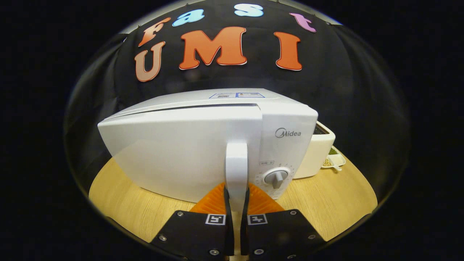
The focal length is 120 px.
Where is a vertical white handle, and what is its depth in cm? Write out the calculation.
Location: (236, 170)
Edge pixels: (225, 177), (247, 176)
Span in pixels = sqrt((247 - 225)**2 + (177 - 176)**2) = 22 px
True span ~ 2.0 cm
Depth = focal length * true span / span in pixels = 120 * 2.0 / 22 = 10.9 cm
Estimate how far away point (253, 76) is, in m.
0.505
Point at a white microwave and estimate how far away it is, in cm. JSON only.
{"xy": [181, 152], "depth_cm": 13.1}
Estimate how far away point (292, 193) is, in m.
0.244
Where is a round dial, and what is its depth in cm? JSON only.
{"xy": [277, 177], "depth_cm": 14.6}
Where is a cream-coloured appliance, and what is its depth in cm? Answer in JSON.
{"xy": [319, 152], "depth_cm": 22.6}
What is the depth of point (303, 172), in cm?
26.5
